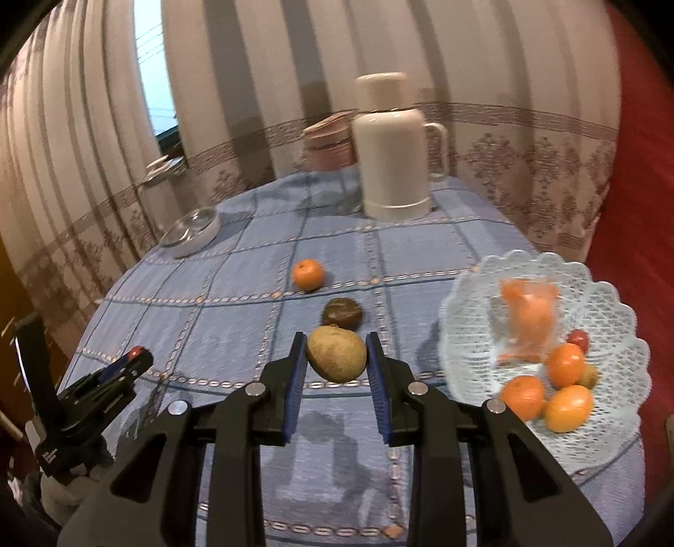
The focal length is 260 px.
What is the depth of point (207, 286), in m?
0.371
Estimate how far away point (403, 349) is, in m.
0.229
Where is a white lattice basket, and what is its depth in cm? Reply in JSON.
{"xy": [474, 329], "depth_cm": 20.6}
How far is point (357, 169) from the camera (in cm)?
42.1
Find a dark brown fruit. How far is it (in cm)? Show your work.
Location: (342, 312)
Edge pixels: (323, 309), (362, 316)
Apparent span = √((362 − 323)² + (316 − 309)²) = 40 px
Actual span ≈ 4.0 cm
Distance = focal length × actual span / apparent span = 260 × 4.0 / 40 = 26.0 cm
